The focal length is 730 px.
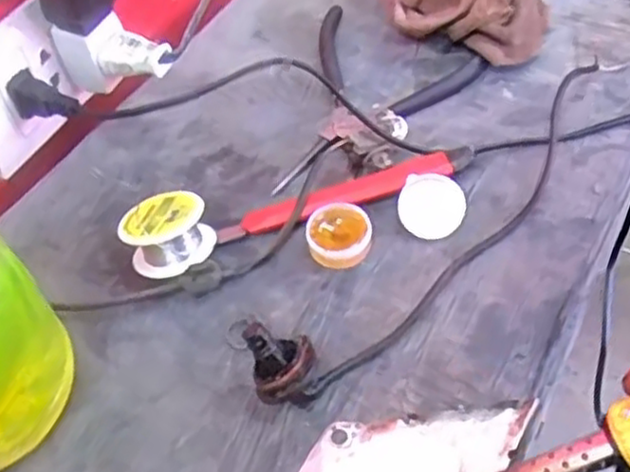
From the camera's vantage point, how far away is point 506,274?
1.182 feet

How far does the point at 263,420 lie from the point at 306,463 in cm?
2.9

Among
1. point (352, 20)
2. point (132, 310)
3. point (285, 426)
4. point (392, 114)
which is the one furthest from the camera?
point (352, 20)

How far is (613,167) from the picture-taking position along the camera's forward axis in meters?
0.40

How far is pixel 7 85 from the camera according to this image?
1.330 ft

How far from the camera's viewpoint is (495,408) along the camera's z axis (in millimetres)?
316

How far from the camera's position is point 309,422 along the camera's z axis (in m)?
0.33

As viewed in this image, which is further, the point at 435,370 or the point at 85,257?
the point at 85,257

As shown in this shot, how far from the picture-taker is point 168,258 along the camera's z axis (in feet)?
1.23

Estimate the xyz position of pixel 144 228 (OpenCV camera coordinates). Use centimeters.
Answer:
(-8.4, -0.4, 36.4)

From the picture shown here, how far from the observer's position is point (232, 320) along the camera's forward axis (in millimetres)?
363

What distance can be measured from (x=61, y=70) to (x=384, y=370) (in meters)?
0.26

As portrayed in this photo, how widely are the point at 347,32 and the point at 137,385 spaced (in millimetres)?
272

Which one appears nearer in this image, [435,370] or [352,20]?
[435,370]

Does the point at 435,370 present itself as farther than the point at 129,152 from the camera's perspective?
No

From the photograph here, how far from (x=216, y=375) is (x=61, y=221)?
129mm

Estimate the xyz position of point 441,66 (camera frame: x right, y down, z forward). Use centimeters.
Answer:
(8.0, -10.7, 46.4)

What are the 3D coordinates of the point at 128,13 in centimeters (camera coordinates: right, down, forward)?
(-12.8, -15.2, 50.6)

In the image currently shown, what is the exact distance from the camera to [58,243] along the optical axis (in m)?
0.40

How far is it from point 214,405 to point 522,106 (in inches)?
9.84

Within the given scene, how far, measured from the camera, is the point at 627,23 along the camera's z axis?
0.47 metres

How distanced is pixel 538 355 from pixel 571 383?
2.182 ft

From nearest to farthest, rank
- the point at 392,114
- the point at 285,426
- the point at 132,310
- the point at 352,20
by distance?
the point at 285,426 < the point at 132,310 < the point at 392,114 < the point at 352,20
